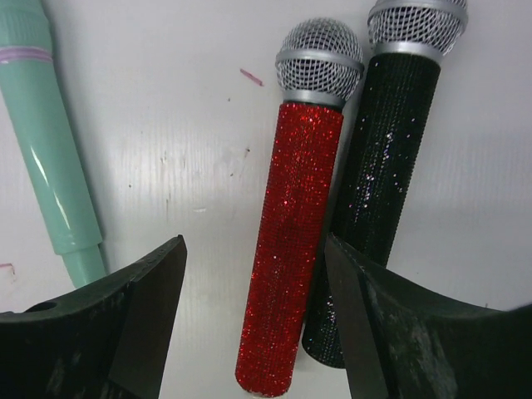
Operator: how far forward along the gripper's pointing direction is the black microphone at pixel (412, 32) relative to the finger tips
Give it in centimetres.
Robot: 9.0 cm along the approach axis.
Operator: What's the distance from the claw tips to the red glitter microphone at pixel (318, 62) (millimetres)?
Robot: The fingertips are 100 mm from the red glitter microphone at pixel (318, 62).
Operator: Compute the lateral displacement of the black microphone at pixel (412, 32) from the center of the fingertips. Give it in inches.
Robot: From here, 3.2 in to the right.
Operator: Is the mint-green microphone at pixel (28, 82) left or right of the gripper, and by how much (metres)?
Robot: 0.151 m to the left.
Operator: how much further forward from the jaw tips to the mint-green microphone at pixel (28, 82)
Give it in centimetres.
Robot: 11.7 cm ahead.
